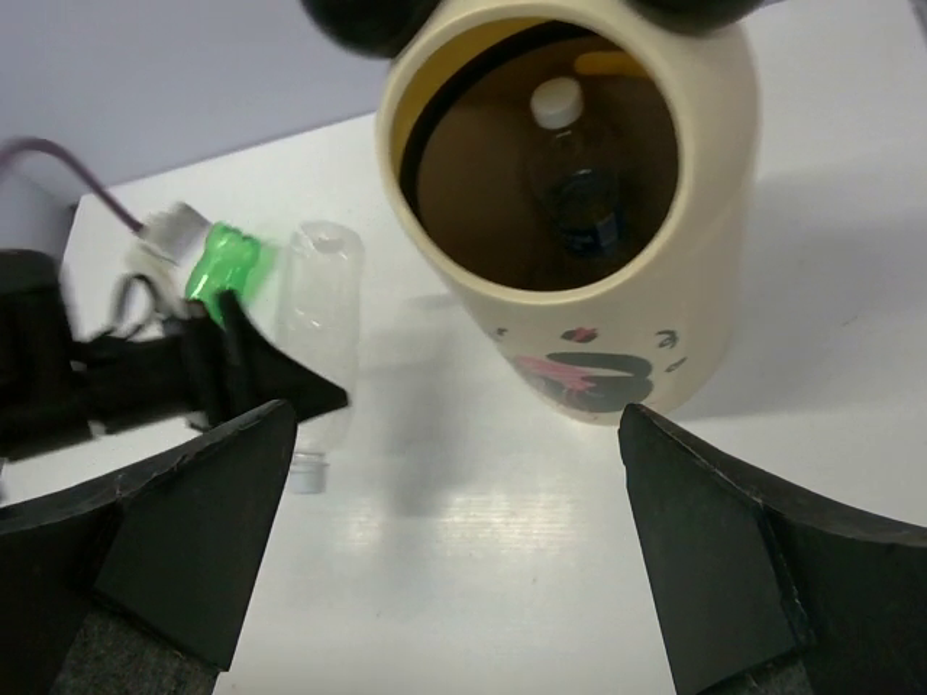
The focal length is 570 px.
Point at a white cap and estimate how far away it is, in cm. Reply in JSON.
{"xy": [558, 97], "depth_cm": 34.8}
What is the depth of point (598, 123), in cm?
36.7
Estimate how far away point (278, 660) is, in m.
0.514
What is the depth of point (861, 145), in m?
0.507
